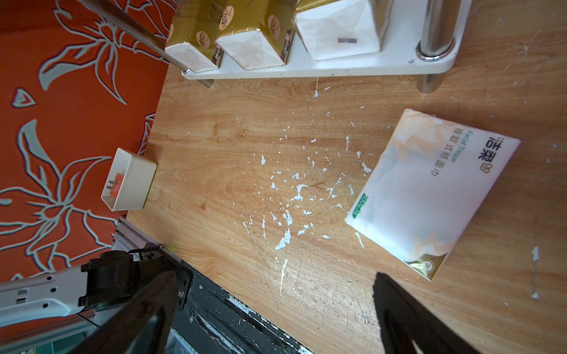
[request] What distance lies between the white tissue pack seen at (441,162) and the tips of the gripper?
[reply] 0.185m away.
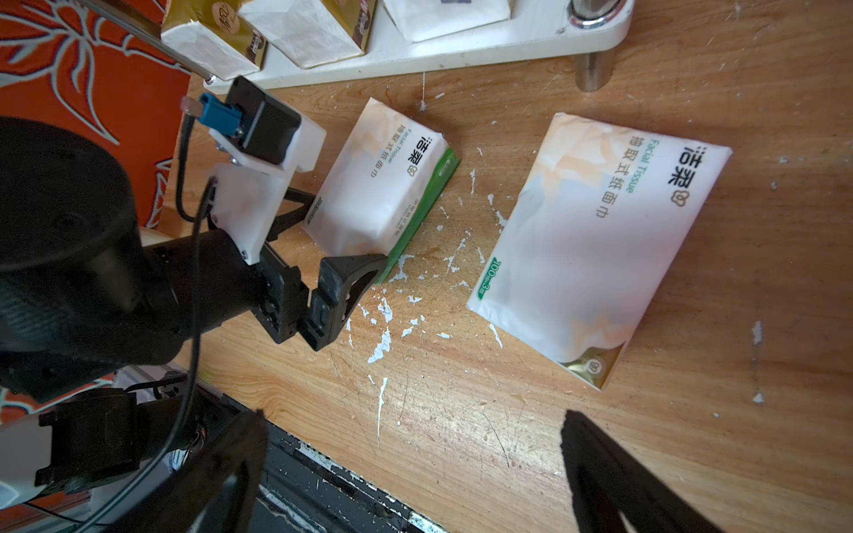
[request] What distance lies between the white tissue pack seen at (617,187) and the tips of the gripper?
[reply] 0.159m away.
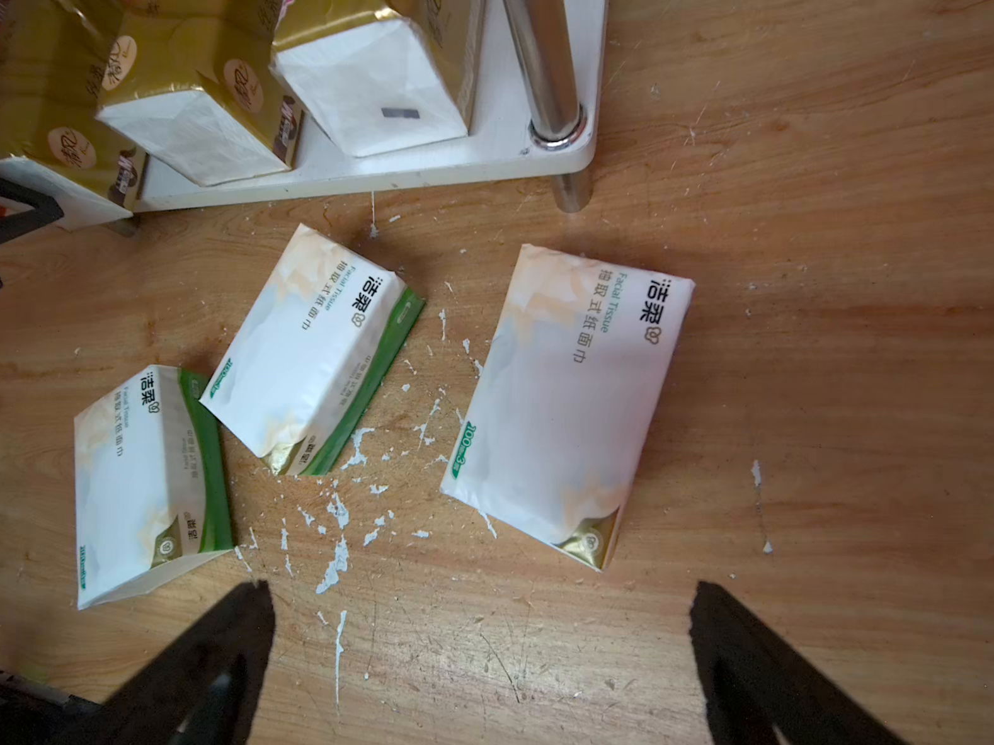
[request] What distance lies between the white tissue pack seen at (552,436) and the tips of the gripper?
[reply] 0.113m away.
